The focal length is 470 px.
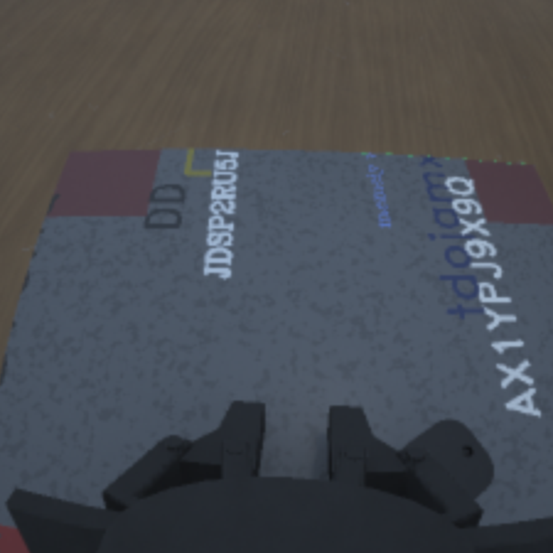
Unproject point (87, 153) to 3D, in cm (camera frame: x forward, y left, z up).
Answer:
(20.3, 8.8, 5.6)

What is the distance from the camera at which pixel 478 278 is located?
0.17 metres

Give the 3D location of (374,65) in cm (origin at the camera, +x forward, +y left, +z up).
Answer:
(25.2, -5.6, 12.3)

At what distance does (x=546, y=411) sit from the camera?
142mm

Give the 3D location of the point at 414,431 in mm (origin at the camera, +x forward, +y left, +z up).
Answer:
(140, -43, -49)

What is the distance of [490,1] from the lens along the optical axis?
1.085ft

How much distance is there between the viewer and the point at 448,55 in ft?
0.87

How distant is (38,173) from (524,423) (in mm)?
224

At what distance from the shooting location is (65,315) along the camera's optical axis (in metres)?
0.16

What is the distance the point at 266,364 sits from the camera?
0.498ft

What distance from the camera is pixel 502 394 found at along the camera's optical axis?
0.15 metres

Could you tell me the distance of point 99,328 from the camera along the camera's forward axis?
156mm

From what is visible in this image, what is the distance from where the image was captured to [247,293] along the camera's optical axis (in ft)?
0.54
